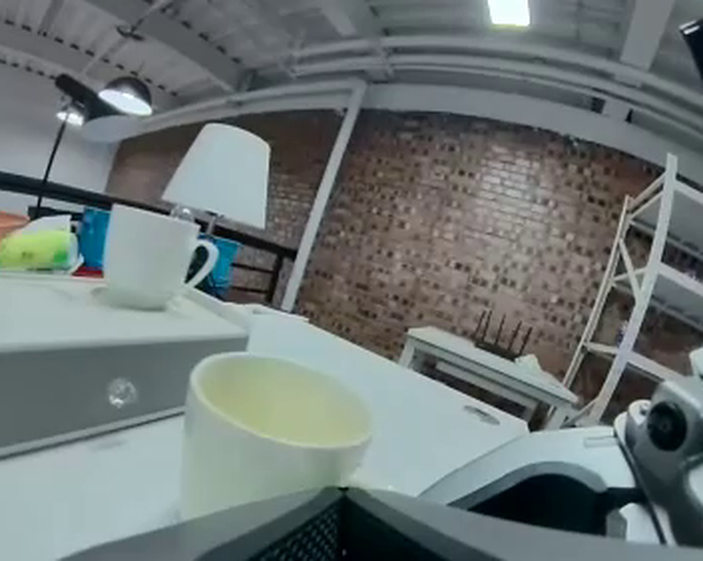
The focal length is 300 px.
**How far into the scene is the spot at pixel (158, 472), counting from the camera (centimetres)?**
13.9

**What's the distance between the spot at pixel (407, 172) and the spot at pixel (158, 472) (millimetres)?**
2471

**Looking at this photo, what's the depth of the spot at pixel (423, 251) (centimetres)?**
220.0

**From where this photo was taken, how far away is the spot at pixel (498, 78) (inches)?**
78.6

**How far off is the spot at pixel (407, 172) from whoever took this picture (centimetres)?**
234.4

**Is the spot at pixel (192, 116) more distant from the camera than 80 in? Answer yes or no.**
Yes.

